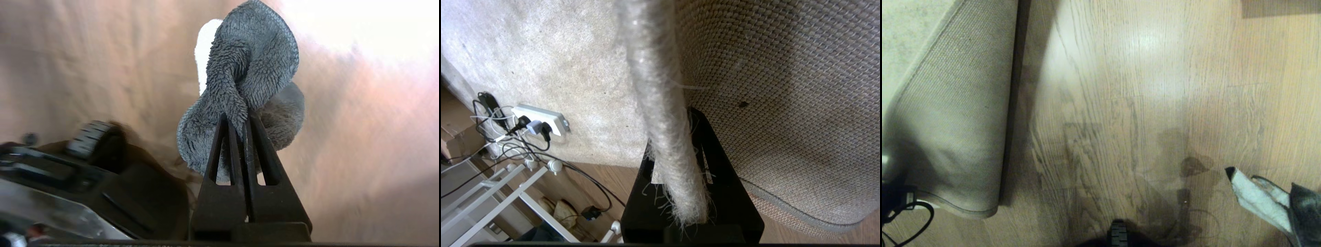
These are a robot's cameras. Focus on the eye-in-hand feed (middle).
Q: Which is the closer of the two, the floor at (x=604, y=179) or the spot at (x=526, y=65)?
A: The spot at (x=526, y=65).
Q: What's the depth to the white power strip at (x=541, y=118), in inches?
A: About 23.3 inches.
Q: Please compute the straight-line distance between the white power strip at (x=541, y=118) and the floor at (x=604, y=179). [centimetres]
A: About 26.7 centimetres.
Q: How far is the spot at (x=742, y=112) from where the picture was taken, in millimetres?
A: About 178 millimetres.
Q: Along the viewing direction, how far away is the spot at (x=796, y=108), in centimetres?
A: About 16.3 centimetres.
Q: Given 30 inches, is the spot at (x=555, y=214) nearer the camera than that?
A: No.
